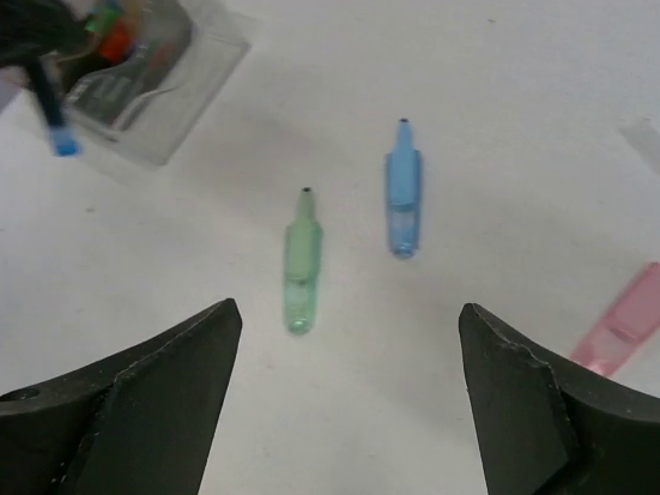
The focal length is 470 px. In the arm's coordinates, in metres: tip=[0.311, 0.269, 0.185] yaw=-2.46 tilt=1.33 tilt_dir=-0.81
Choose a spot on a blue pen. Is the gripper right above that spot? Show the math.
Blue pen: at (404, 160)
Where the gripper would land: (440, 394)
Error right in the picture ~ -0.014 m
Error up in the picture ~ 0.167 m
Picture right, in the arm's axes = (cos(yaw), sin(yaw)) = (cos(-2.46), sin(-2.46)) = (-0.777, -0.630)
Picture up, in the arm's axes = (-sin(yaw), cos(yaw)) = (0.630, -0.777)
Move = error right * picture right + error up * picture up = -0.014 * (-0.777, -0.630) + 0.167 * (0.630, -0.777) = (0.116, -0.121) m
Goal = tip + move = (0.311, 0.269) + (0.116, -0.121) = (0.427, 0.148) m
Distance to move = sqrt(0.116**2 + (-0.121)**2) = 0.168 m
Lined up (within 0.02 m)? 0.168 >= 0.02, so no
